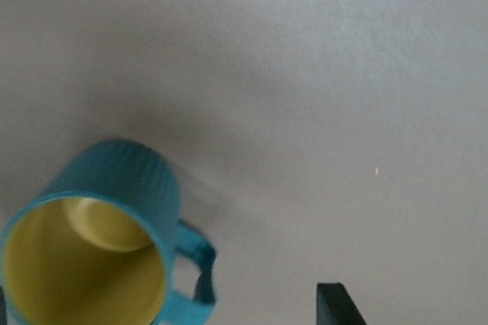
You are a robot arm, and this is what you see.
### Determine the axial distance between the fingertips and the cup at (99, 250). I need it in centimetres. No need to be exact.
approximately 16 cm

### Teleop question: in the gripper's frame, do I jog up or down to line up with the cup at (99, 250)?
down

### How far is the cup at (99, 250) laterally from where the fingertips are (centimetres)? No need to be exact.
5 cm left

